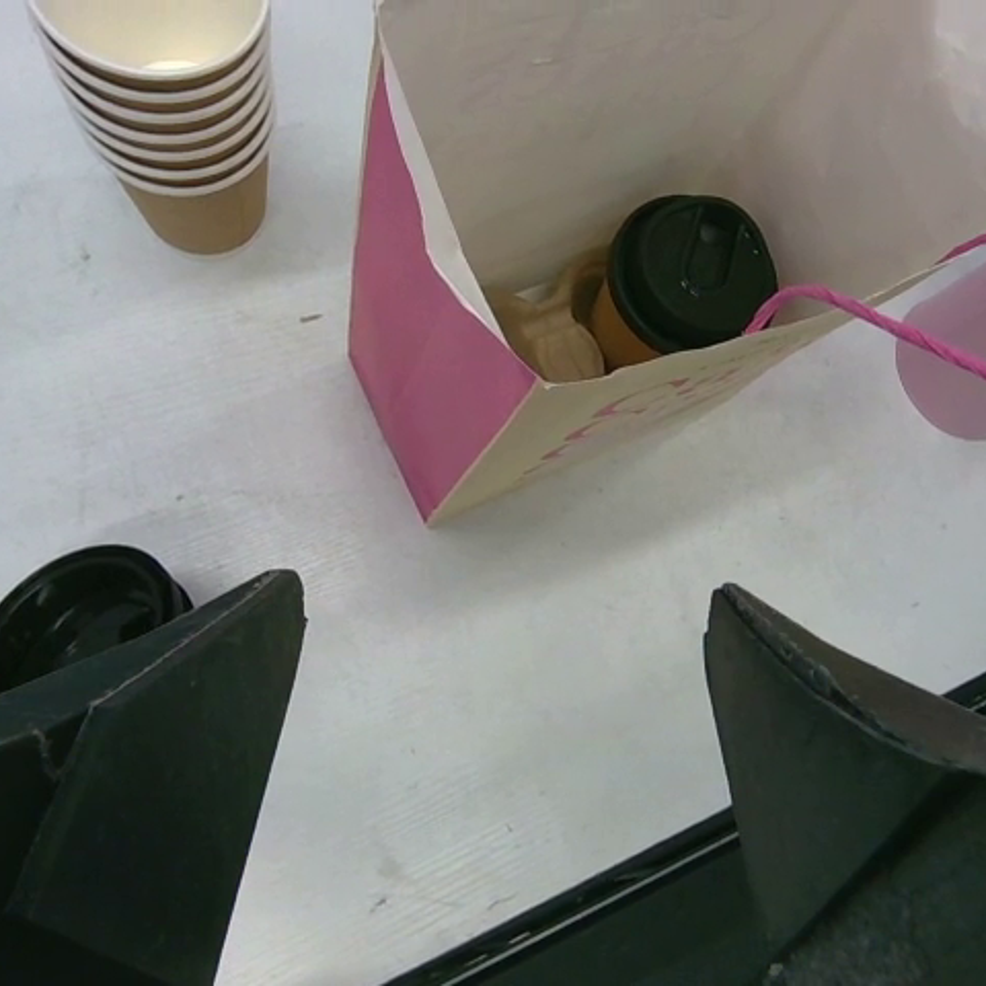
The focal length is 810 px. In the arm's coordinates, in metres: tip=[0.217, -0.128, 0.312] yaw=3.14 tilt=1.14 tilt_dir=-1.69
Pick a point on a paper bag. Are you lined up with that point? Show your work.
Paper bag: pixel (882, 132)
Spot straight below the gripper: (395, 664)
Offset right in the image ≈ 0.172 m
Offset up in the image ≈ 0.204 m
Image right, in the arm's axes = (cos(yaw), sin(yaw)) = (cos(3.14), sin(3.14)) = (-1.000, 0.002)
Image up, in the arm's axes = (-sin(yaw), cos(yaw)) = (-0.002, -1.000)
Move = offset right × image right + offset up × image up = 0.172 × (-1.000, 0.002) + 0.204 × (-0.002, -1.000) = (-0.172, -0.204) m
New position = tip + move = (0.217, -0.128) + (-0.172, -0.204) = (0.045, -0.332) m
Length of the move = √((-0.172)² + (-0.204)²) = 0.267 m
Lined up (within 0.02 m)? 0.267 ≥ 0.02, so no
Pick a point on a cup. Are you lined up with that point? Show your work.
Cup: pixel (689, 272)
Spot straight below the gripper: (395, 664)
Offset right in the image ≈ 0.126 m
Offset up in the image ≈ 0.184 m
Image right, in the arm's axes = (cos(yaw), sin(yaw)) = (cos(3.14), sin(3.14)) = (-1.000, 0.002)
Image up, in the arm's axes = (-sin(yaw), cos(yaw)) = (-0.002, -1.000)
Move = offset right × image right + offset up × image up = 0.126 × (-1.000, 0.002) + 0.184 × (-0.002, -1.000) = (-0.126, -0.184) m
New position = tip + move = (0.217, -0.128) + (-0.126, -0.184) = (0.091, -0.312) m
Length of the move = √((-0.126)² + (-0.184)²) = 0.223 m
Lined up (within 0.02 m)? 0.223 ≥ 0.02, so no
